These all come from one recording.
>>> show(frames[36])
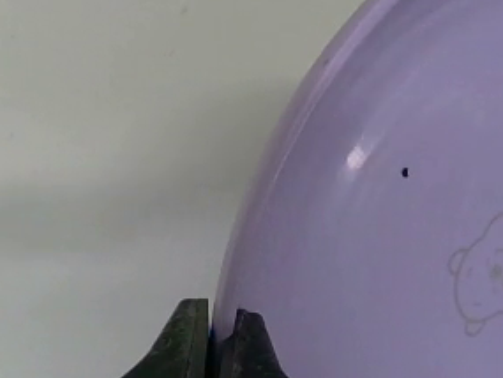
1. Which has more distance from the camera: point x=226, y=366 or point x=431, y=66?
Point x=431, y=66
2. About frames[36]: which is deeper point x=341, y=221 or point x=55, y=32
Point x=55, y=32
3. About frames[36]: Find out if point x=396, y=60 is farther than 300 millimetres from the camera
Nope
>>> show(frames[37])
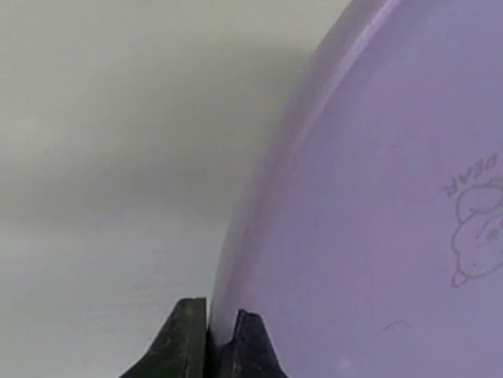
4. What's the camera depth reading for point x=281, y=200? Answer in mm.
136 millimetres
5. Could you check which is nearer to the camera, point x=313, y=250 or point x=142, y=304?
Point x=313, y=250
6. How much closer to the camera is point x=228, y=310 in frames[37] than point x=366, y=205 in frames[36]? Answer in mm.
28 millimetres
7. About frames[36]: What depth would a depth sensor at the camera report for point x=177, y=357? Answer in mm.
106 millimetres
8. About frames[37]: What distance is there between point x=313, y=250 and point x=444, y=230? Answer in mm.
43 millimetres
